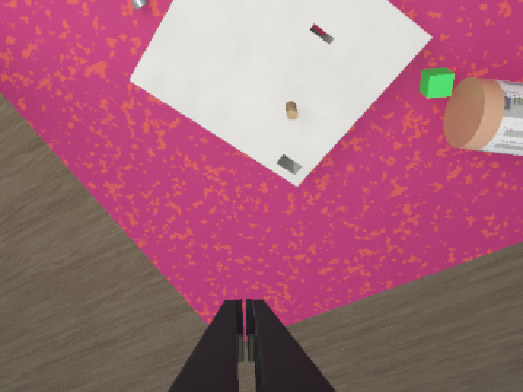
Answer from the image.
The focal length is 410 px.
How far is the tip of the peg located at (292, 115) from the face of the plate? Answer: 21 mm
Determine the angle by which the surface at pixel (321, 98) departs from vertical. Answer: 90 degrees
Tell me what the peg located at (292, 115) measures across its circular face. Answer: 9 mm
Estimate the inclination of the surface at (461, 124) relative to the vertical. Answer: 0 degrees
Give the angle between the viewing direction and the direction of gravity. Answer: 33 degrees
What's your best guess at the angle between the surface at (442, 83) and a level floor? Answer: 1 degree
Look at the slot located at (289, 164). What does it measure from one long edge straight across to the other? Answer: 11 mm
